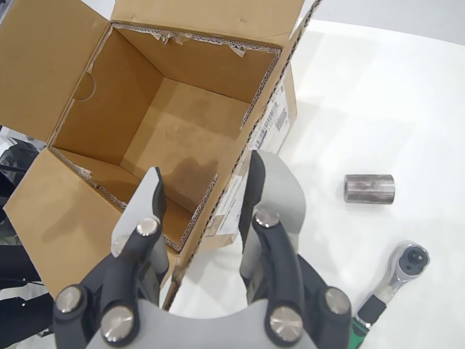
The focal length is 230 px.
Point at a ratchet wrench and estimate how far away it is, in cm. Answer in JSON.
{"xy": [393, 282], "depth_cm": 26.8}
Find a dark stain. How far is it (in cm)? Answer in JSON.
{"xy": [195, 167], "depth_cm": 41.0}
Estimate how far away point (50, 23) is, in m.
0.319
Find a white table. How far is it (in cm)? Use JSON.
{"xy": [410, 99], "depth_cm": 29.7}
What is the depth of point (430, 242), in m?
0.261
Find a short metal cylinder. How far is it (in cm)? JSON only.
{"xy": [369, 190], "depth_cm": 27.2}
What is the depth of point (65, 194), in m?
0.296
